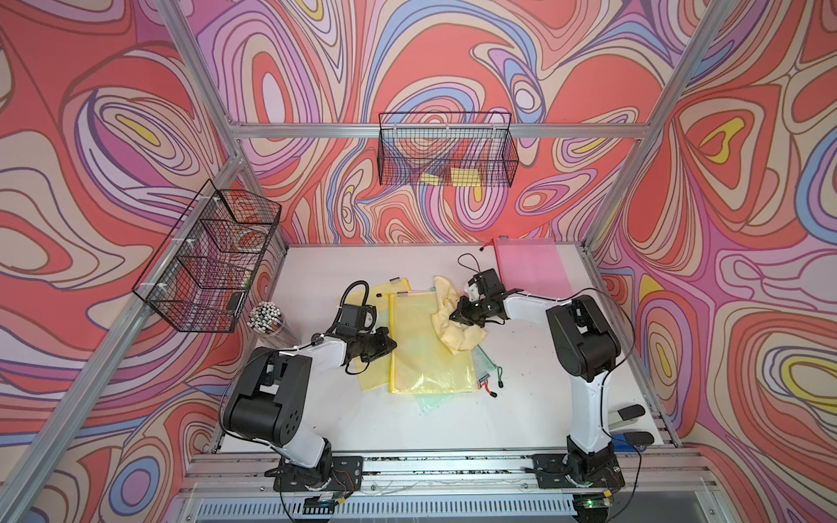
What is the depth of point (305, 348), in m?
0.559
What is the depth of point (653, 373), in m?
0.934
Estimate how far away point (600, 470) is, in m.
0.688
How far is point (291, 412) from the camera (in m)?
0.466
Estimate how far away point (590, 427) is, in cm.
62.3
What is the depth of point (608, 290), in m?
1.156
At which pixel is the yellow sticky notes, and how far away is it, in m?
(461, 178), 0.845 m
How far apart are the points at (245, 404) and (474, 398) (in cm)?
58.6
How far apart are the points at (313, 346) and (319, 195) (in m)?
0.676
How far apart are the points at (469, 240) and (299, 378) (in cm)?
92.2
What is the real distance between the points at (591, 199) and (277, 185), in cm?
108.3
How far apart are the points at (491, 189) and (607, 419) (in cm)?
75.6
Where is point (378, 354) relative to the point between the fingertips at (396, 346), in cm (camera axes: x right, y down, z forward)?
-4.0, 0.3, -9.2
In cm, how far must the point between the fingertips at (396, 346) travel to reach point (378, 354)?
10.2
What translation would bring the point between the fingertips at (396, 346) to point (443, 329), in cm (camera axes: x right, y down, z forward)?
14.0, -4.2, 3.7
